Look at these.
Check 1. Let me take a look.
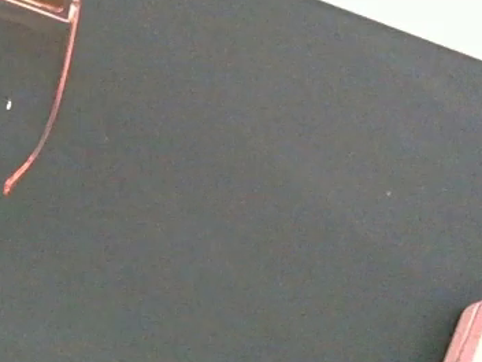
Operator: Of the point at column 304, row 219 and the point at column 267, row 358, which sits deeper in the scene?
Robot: point at column 304, row 219
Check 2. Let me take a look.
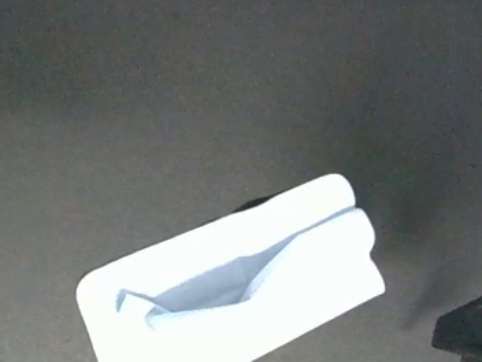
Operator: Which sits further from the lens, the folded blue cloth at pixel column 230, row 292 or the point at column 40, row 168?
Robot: folded blue cloth at pixel column 230, row 292
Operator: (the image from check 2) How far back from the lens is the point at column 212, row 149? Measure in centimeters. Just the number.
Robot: 24.8
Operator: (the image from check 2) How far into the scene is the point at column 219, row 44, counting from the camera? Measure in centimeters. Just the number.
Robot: 24.7
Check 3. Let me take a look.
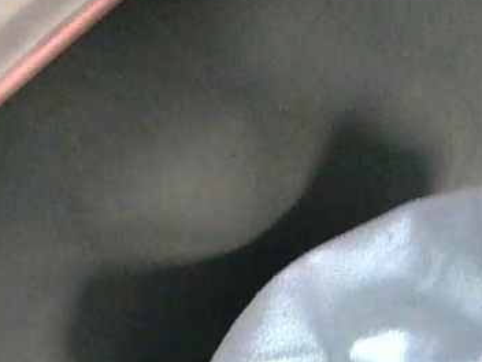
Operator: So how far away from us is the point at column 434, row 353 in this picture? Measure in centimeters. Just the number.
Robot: 13.2
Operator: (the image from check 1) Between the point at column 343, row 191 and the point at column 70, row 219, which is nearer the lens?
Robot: point at column 70, row 219
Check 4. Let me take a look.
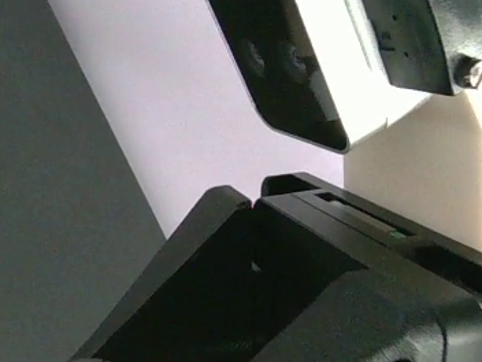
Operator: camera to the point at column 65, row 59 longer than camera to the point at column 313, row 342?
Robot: yes
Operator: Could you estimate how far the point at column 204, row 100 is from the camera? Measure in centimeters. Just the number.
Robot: 78.8
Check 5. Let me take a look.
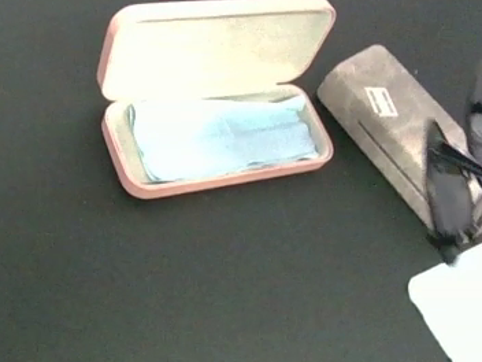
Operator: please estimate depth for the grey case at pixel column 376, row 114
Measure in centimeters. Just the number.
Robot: 45.7
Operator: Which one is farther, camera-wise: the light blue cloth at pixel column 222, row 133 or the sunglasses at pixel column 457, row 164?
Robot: light blue cloth
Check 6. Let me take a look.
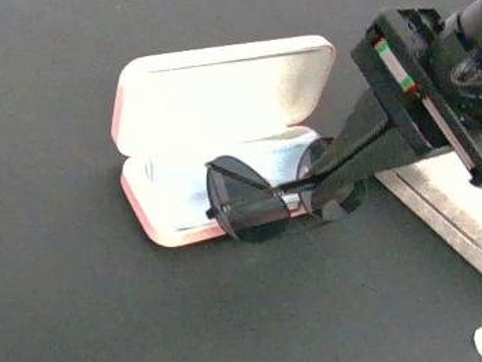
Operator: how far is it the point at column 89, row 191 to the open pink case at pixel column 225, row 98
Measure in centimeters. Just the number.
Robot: 10.8
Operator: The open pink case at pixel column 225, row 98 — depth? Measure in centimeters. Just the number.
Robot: 39.7
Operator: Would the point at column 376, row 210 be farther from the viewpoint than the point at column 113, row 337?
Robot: yes
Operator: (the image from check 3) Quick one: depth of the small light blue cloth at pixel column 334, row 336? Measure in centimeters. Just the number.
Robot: 12.9
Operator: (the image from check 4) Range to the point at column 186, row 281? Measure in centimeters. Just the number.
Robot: 14.8
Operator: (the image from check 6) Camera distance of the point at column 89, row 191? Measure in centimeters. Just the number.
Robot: 37.9
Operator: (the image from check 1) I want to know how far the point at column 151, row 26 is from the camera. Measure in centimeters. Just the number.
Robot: 44.3
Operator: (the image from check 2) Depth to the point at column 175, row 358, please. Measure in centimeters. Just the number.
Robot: 24.2
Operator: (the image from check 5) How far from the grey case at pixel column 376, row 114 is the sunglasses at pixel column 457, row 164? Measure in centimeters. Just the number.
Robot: 23.7
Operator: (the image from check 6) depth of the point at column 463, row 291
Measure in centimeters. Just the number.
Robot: 43.6
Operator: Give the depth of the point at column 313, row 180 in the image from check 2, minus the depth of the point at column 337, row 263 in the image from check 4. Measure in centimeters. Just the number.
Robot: 14.5
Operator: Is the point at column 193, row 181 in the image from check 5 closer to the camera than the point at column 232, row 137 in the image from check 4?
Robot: yes
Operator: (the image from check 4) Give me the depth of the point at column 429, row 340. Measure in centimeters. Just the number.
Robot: 9.9
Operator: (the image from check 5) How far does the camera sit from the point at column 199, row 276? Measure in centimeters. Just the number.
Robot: 36.6
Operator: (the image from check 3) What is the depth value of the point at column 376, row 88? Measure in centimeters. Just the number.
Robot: 14.4
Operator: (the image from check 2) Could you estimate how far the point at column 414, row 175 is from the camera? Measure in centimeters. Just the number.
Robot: 29.8
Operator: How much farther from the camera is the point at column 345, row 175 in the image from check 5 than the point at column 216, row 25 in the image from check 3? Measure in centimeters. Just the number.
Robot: 32.8
